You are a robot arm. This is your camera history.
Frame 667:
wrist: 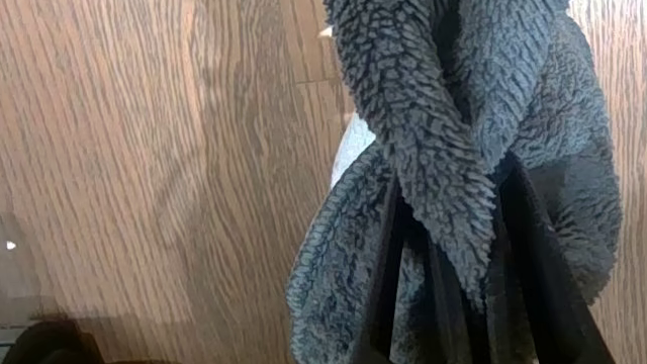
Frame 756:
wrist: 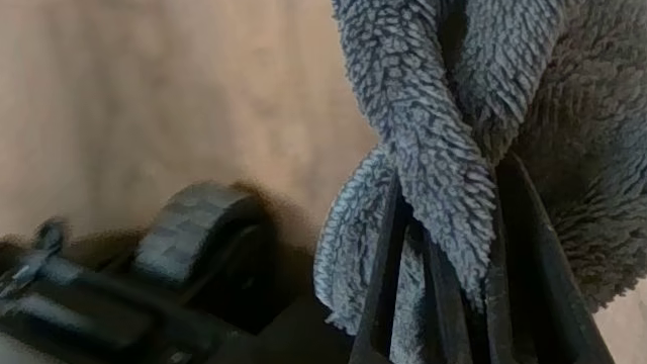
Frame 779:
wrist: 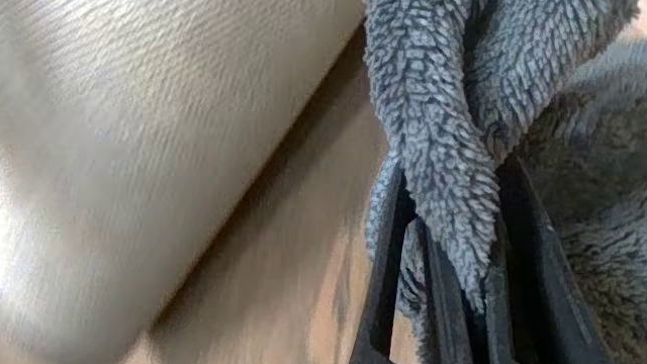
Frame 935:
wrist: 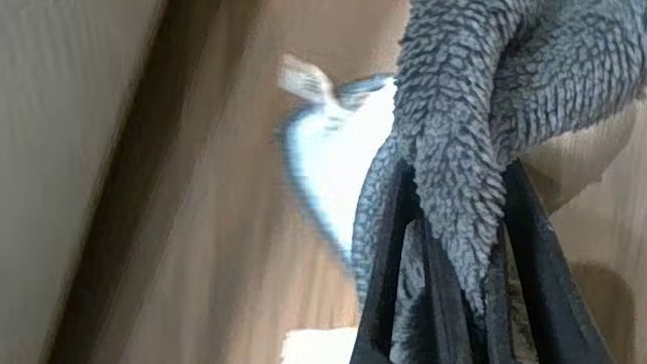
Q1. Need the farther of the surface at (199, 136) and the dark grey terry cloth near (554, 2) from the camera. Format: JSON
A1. {"result": "surface at (199, 136)"}

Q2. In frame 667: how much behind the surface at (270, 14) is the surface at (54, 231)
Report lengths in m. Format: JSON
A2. {"result_m": 0.091}

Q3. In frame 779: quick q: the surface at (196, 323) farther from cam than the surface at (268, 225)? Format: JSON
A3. {"result": true}

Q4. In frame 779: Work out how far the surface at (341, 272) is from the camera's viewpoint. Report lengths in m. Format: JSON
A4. {"result_m": 0.357}

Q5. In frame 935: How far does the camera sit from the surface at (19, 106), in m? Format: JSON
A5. {"result_m": 0.192}

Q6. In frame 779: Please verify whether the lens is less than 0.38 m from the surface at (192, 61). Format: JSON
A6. {"result": true}

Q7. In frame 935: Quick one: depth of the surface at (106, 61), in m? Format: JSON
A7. {"result_m": 0.208}

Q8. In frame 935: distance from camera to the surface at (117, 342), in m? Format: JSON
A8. {"result_m": 0.249}

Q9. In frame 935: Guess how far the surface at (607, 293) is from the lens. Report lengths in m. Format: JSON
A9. {"result_m": 0.158}

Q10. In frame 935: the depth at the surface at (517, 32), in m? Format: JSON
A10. {"result_m": 0.123}

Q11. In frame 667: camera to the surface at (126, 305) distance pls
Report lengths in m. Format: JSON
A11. {"result_m": 0.568}

